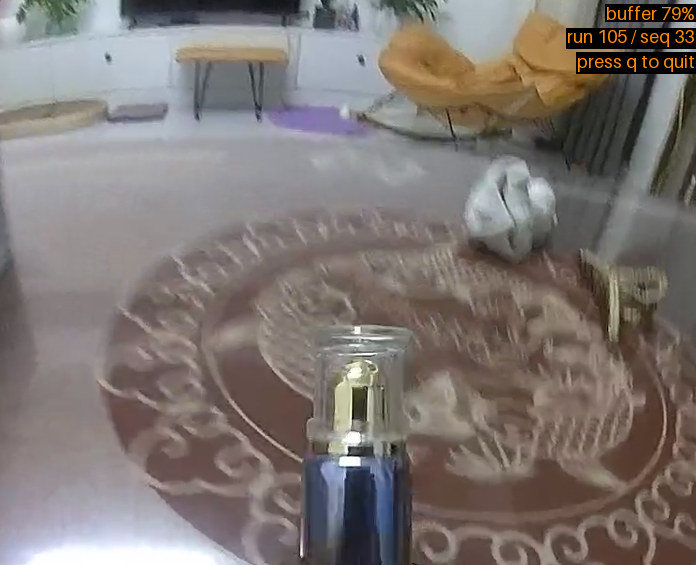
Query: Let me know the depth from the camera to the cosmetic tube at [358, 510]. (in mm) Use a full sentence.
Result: The distance between the lens and the cosmetic tube at [358, 510] is 106 mm.
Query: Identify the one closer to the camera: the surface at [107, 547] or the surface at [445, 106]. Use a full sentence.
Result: Between the surface at [107, 547] and the surface at [445, 106], the one closer to the camera is the surface at [107, 547].
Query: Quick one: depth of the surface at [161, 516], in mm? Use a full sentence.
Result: In camera coordinates, the surface at [161, 516] has a depth of 193 mm.
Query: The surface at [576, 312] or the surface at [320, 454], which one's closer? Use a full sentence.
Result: Between the surface at [576, 312] and the surface at [320, 454], the nearer to the camera turns out to be the surface at [320, 454].
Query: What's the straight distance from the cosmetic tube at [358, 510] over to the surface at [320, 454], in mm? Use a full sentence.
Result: A string stretched from the cosmetic tube at [358, 510] to the surface at [320, 454] would measure 14 mm.
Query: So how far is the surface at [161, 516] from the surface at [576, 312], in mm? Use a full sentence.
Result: The straight-line distance between the surface at [161, 516] and the surface at [576, 312] is 289 mm.
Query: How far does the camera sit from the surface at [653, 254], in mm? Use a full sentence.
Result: In camera coordinates, the surface at [653, 254] has a depth of 511 mm.
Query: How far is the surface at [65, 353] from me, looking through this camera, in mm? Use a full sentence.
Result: Measured from the camera, the surface at [65, 353] is 280 mm away.
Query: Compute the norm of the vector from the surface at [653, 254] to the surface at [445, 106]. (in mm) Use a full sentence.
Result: The Euclidean distance from the surface at [653, 254] to the surface at [445, 106] measures 1580 mm.
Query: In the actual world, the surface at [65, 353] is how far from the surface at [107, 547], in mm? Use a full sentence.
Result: Taking depth into account, the surface at [65, 353] and the surface at [107, 547] are 133 mm apart.
